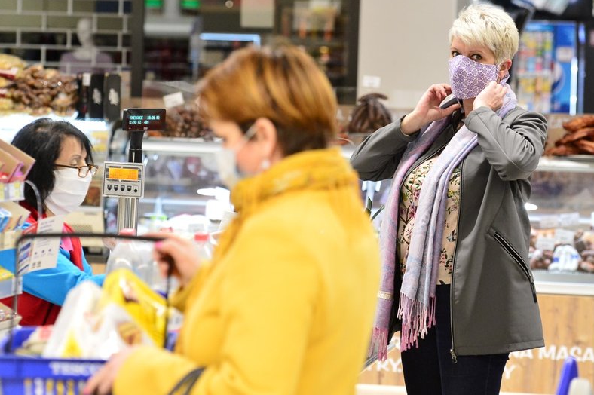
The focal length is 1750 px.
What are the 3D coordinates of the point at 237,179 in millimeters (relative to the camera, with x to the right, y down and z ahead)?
(-105, -32, 3075)

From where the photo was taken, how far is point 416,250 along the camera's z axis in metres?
5.44

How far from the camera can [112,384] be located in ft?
9.43

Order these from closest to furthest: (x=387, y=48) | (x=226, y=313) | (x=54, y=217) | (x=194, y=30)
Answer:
(x=226, y=313) → (x=54, y=217) → (x=387, y=48) → (x=194, y=30)

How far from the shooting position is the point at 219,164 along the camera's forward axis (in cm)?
314

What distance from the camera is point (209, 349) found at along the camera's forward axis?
2874mm

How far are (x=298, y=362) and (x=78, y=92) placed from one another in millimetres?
7495

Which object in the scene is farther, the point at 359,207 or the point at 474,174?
the point at 474,174

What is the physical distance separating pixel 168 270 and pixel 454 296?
2.11 meters

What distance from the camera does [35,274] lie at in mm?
5565

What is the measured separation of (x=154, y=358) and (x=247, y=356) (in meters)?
0.28

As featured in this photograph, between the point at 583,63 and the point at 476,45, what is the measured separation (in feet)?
50.9

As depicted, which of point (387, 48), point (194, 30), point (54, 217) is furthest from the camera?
point (194, 30)

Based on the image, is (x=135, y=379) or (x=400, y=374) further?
(x=400, y=374)

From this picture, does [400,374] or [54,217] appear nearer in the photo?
[54,217]

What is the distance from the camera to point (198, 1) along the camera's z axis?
47.0ft

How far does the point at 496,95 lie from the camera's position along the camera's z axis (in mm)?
5441

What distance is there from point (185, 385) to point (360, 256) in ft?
1.28

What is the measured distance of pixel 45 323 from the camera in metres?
5.90

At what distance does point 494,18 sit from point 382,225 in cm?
83

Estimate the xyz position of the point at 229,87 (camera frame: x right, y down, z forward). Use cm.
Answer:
(-11, -18, 291)

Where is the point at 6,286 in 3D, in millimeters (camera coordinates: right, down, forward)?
(-843, 257, 5077)

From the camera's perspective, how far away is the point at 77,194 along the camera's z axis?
20.0 feet
